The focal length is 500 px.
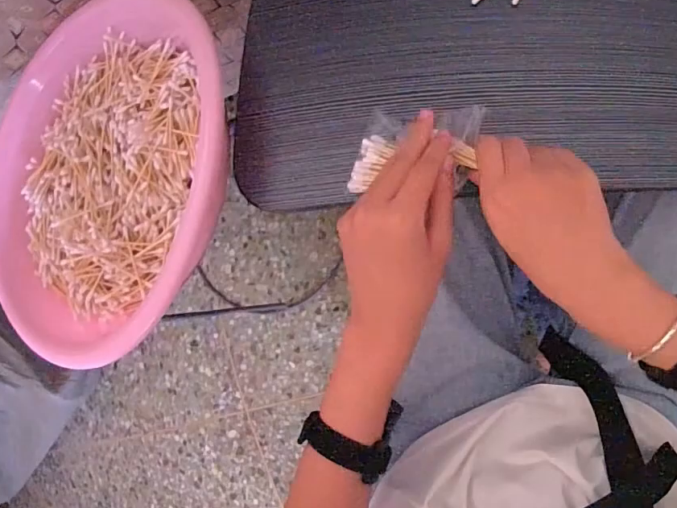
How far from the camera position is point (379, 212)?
296 mm

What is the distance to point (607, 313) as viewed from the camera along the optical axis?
0.252 meters

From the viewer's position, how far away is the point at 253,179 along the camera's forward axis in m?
0.395

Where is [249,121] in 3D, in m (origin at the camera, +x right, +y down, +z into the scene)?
(-0.080, -0.107, 0.399)

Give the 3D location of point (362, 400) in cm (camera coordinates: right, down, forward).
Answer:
(1.2, 9.5, 31.8)

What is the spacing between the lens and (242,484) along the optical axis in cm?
91.7

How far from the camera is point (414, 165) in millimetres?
305

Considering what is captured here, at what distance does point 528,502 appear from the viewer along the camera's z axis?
0.319m

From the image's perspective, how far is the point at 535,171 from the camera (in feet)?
0.917

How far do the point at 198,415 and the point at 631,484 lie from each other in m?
0.848

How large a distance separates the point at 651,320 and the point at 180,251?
1.075 ft

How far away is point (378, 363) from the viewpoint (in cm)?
31.3

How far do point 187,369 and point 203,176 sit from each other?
0.696m

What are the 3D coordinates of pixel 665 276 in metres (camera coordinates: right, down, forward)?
(0.288, 0.018, 0.369)

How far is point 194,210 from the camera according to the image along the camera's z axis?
0.362 m
